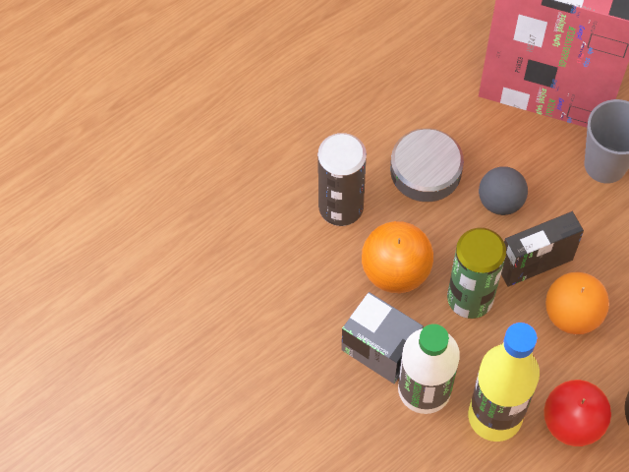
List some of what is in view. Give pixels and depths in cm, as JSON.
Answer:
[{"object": "bottle", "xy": [428, 369], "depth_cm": 147.7}]

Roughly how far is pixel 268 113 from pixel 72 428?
45.1 cm

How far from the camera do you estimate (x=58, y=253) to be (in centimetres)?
166.8

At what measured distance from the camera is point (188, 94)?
5.776 feet

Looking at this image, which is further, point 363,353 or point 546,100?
point 546,100

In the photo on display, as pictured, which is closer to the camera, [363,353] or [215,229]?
[363,353]

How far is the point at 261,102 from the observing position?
1755 millimetres

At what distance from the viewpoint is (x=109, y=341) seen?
162.0cm

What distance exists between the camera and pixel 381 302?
156.6cm

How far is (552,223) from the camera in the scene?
1591 mm

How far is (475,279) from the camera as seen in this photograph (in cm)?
152.9

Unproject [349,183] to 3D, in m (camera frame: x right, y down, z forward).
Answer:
(0.038, -0.058, 1.582)

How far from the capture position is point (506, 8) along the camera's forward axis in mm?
1580

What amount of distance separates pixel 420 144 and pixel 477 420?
1.127 ft

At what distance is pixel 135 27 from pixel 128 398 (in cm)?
49.3

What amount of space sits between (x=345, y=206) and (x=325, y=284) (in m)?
0.09

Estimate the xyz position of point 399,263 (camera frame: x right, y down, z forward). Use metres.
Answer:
(0.094, 0.030, 1.583)
